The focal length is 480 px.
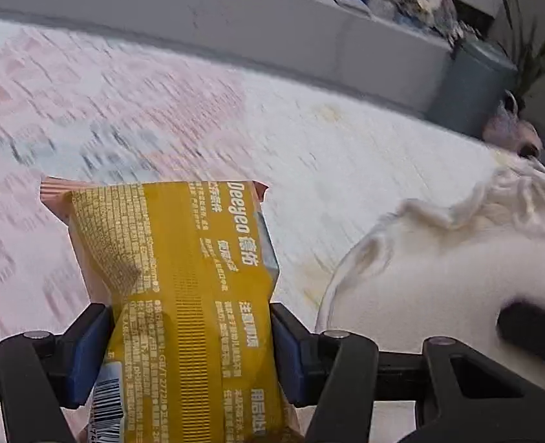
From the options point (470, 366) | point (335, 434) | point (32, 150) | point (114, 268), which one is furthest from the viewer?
point (32, 150)

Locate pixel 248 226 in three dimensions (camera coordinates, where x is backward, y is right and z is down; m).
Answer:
(-0.150, -0.007, 0.001)

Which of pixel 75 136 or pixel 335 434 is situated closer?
pixel 335 434

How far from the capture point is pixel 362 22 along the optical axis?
159.1 centimetres

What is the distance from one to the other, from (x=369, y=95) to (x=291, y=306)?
158.3 cm

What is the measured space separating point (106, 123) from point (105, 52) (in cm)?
16.1

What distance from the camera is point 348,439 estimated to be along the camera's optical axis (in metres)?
0.068

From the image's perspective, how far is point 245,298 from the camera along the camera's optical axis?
13.4 centimetres

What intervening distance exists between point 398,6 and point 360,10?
0.187 m

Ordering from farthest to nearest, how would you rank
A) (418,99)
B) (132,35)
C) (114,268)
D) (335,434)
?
(418,99)
(132,35)
(114,268)
(335,434)

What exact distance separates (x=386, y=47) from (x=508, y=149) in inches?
22.24

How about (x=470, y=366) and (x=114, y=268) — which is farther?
(x=114, y=268)

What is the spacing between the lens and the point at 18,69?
436mm

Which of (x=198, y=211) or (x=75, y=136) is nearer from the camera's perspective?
(x=198, y=211)

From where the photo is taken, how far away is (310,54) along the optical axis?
165.6 cm

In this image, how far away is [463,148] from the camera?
0.638 m

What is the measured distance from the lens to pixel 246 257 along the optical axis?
14.3 cm

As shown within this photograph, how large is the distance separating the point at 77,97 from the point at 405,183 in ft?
1.126

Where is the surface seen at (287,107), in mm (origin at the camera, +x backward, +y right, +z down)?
(-551, 19, -131)

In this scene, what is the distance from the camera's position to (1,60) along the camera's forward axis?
1.437ft

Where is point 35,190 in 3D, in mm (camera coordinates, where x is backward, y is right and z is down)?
(-321, -170, -22)

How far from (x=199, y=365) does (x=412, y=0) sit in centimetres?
186.7

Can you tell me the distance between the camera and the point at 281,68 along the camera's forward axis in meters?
1.684
